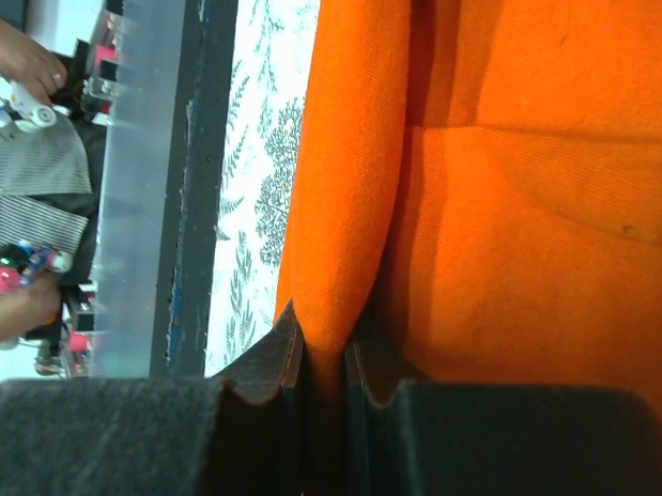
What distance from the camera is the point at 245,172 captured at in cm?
24.0

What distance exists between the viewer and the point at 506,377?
0.10 metres

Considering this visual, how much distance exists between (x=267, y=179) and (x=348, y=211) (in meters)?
0.12

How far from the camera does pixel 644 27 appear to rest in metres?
0.08

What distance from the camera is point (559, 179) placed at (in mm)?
90

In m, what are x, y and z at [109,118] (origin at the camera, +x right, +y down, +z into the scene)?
(-0.381, -0.223, 0.719)

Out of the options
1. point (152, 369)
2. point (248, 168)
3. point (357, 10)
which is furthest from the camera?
point (152, 369)

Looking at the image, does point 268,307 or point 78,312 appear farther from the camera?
point 78,312

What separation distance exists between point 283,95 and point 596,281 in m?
0.17

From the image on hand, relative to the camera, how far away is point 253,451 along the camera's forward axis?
0.05 metres

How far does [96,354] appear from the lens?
631 millimetres

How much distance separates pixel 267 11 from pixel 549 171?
200mm

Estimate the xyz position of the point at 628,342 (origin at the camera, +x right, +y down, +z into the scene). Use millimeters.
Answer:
(58, 19, 81)

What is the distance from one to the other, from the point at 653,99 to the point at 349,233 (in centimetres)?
6.7

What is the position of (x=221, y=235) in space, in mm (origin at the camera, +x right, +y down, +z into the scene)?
(-68, -8, 262)

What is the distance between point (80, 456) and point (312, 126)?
9.6 cm

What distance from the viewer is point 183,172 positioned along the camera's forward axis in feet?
1.09

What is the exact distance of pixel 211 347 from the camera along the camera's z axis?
0.857 feet

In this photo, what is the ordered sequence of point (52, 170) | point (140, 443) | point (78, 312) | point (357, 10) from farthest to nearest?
point (52, 170) → point (78, 312) → point (357, 10) → point (140, 443)

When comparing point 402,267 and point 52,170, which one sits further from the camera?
point 52,170

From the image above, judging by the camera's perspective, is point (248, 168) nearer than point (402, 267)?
No

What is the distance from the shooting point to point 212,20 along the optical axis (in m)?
0.31

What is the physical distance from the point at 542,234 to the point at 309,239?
5.4 cm
